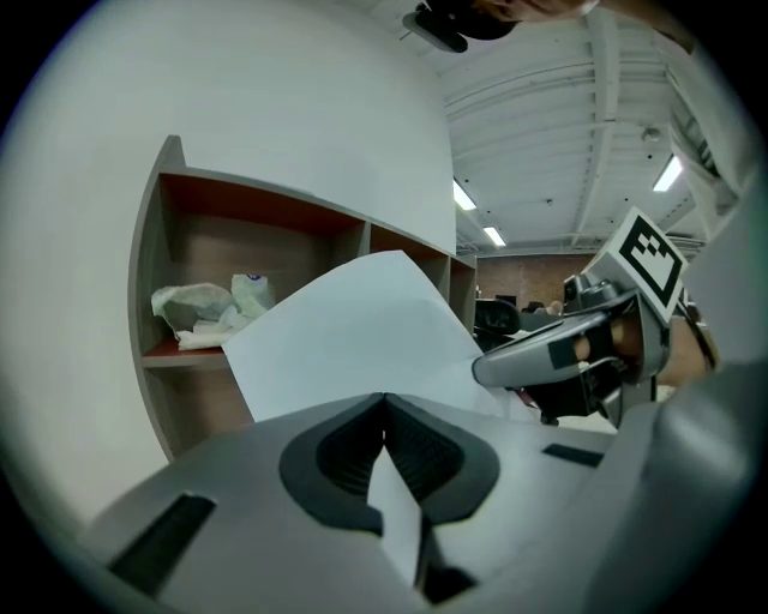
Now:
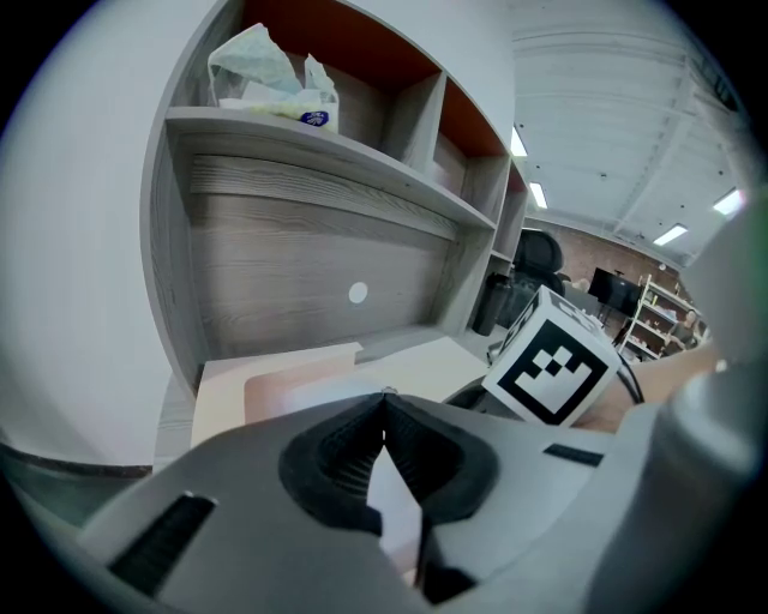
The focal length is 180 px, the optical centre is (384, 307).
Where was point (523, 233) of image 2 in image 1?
[478, 304]
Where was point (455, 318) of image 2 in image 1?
hidden
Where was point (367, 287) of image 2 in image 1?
hidden
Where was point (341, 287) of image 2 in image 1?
hidden
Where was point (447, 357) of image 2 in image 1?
hidden
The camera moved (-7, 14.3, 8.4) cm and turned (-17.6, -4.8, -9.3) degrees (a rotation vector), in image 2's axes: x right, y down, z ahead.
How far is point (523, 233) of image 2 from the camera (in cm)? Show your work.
Same point in image 1: (478, 304)
Lens distortion: too large to triangulate
Depth by eye ≈ 60.0 cm
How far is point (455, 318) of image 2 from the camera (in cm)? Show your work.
Same point in image 1: hidden, so can't triangulate
Depth by eye ≈ 54.0 cm
